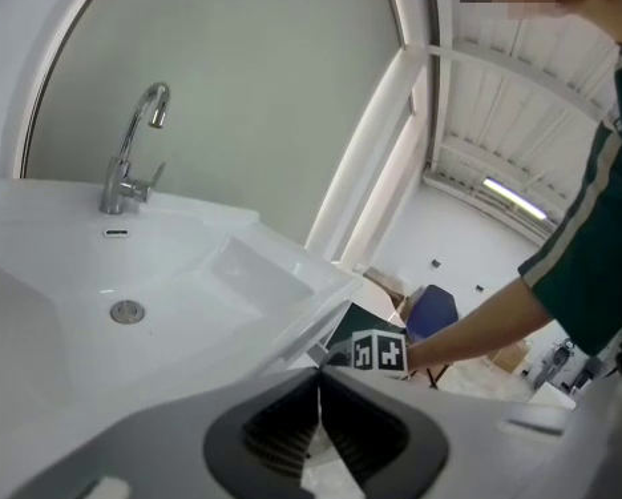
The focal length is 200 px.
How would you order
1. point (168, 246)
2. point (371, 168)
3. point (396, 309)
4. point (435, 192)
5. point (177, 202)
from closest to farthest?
point (168, 246), point (177, 202), point (371, 168), point (396, 309), point (435, 192)

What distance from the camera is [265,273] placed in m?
0.503

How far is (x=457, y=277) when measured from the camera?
3479mm

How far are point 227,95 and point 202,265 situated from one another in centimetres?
56.6

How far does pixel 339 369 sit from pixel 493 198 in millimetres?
4549

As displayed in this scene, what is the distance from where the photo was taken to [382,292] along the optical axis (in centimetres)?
167.1

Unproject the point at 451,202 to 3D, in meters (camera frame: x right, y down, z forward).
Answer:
(2.728, -0.970, 3.451)

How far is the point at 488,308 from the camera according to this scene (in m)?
0.248

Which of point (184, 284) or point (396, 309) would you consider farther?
point (396, 309)

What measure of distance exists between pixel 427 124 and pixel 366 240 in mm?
1678

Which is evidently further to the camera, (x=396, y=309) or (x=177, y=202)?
(x=396, y=309)

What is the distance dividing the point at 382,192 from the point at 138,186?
7.501 feet

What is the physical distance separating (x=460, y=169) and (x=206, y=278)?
4.110 meters

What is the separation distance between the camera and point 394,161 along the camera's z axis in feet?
7.038

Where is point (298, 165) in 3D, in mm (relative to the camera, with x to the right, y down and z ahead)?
(-67, -451, 1047)

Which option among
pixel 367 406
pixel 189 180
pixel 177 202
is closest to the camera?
pixel 367 406

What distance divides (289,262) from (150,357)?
0.401 meters

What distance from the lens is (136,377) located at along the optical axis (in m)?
0.201

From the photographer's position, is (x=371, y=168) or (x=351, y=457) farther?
(x=371, y=168)

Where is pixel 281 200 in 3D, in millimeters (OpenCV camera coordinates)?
(-160, -266, 1066)

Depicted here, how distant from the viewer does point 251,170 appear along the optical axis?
0.813 metres

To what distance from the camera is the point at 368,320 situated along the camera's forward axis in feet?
2.417

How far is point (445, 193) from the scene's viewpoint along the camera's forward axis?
3472mm
